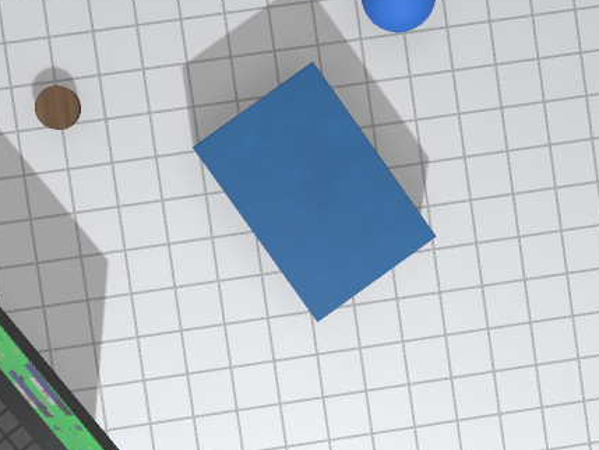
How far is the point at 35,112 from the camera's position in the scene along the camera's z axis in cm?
103.9

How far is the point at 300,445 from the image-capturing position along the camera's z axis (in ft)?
3.595

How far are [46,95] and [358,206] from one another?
29.7cm

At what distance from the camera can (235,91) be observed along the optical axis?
107.3 centimetres

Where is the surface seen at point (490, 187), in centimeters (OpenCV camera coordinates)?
(17.9, -3.5, 109.7)

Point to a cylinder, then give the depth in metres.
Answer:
(57, 108), 1.041 metres

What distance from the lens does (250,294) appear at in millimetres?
1084

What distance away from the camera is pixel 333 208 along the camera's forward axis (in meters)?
1.002

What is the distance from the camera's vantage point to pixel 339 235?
39.51 inches

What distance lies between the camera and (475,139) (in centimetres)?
109.4

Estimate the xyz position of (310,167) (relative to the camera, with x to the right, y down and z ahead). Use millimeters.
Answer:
(10, -50, 998)

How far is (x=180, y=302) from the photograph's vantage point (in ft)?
3.541

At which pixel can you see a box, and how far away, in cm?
(314, 192), 100.0 cm
